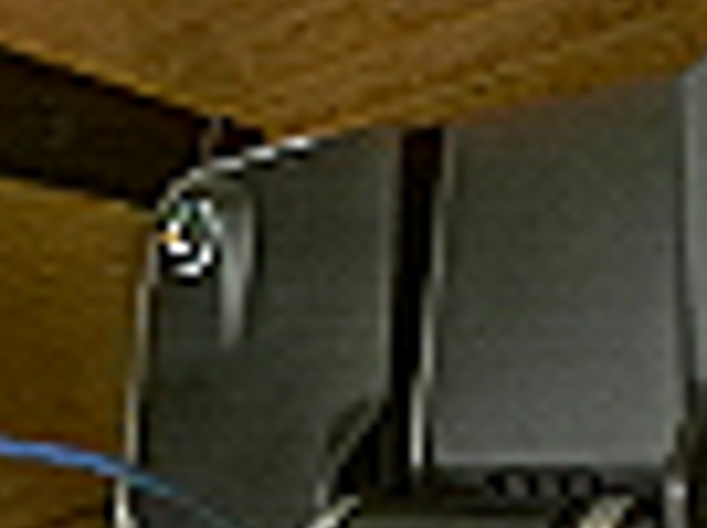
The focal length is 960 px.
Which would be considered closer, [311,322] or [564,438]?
[564,438]

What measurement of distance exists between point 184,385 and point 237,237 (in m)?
0.110

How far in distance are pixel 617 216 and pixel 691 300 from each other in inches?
4.05

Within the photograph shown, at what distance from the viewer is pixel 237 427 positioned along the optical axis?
0.659m

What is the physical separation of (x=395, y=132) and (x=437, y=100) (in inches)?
3.53

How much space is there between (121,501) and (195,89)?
1.407ft

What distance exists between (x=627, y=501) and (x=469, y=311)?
21.1cm

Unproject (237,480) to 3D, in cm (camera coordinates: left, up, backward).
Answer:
(7.4, -14.2, -64.9)

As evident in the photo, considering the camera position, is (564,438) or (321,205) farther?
(321,205)

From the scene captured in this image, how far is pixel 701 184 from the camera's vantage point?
18.71 inches

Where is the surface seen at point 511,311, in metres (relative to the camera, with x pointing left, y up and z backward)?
(-0.097, -0.029, -0.581)

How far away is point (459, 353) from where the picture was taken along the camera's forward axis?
59.5 centimetres

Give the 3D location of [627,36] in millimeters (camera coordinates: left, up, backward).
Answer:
(-185, 155, -627)

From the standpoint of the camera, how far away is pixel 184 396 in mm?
698

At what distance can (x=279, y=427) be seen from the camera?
632 mm

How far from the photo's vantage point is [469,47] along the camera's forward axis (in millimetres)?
712

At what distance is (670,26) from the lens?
0.615m

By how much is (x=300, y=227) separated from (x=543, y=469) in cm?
23.8

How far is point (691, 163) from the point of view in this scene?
48.2 centimetres

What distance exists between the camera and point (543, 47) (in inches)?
26.19

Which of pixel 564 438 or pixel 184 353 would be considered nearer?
pixel 564 438
